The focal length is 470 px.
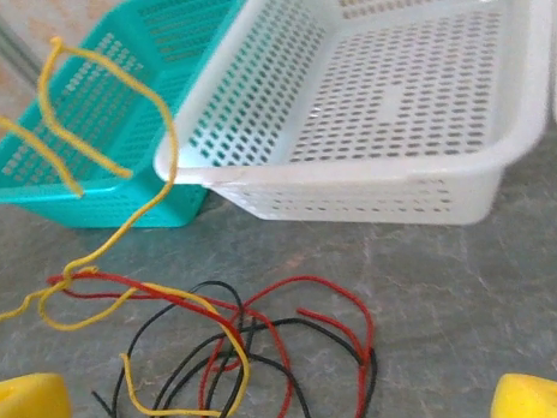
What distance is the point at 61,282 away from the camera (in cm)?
48.9

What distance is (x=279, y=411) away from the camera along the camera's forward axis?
1.005 feet

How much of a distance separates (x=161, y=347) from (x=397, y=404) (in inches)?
7.76

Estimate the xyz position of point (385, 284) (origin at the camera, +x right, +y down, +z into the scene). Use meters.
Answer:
(0.076, 0.053, 0.332)

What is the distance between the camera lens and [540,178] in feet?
1.086

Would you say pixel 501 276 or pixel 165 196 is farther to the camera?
pixel 165 196

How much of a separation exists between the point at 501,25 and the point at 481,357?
1.049 feet

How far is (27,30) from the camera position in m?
0.768

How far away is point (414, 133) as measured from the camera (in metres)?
0.400

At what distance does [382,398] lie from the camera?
0.933ft

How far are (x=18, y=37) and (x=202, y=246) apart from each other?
59.8 centimetres

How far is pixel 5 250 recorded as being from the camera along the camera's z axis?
0.583 metres

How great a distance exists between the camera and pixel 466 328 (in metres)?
0.289

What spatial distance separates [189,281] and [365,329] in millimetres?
170

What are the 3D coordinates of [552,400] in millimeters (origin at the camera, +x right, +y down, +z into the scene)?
(46, 32, 76)

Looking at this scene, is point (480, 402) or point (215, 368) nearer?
point (480, 402)

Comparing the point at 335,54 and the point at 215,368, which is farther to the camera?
the point at 335,54
